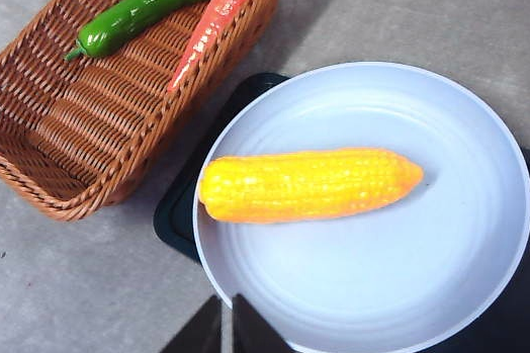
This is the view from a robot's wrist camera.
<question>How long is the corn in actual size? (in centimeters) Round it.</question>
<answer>14 centimeters</answer>
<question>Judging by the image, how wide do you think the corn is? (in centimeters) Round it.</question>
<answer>4 centimeters</answer>
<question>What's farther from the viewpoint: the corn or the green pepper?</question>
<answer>The green pepper</answer>
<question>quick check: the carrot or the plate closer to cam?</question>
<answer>The plate</answer>
